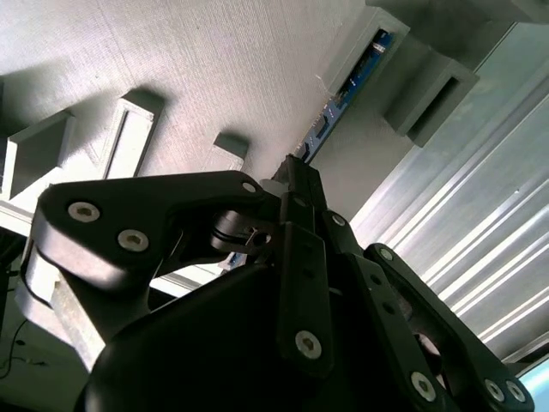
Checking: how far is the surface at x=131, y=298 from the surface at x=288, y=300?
3.4 centimeters.
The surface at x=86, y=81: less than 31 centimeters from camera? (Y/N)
Y.
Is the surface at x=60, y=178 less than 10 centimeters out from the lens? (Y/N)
N.
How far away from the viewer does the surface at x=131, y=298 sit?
7.3 centimeters.
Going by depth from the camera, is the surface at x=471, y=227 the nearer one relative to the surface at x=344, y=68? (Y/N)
N.
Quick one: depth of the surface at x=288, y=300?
7.5 centimeters.
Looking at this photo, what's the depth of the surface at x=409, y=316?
11.0 centimeters.
